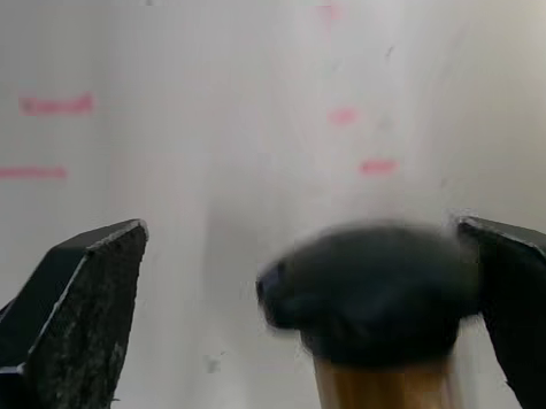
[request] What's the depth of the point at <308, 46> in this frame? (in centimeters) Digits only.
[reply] 13.3
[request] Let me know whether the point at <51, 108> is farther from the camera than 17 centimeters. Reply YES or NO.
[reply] NO.
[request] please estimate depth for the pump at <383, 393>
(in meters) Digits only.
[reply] 0.077
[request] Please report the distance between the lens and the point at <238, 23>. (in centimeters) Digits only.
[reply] 13.1
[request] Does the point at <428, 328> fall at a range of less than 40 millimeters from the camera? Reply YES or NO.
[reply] NO.
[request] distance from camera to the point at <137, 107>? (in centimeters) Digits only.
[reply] 12.3
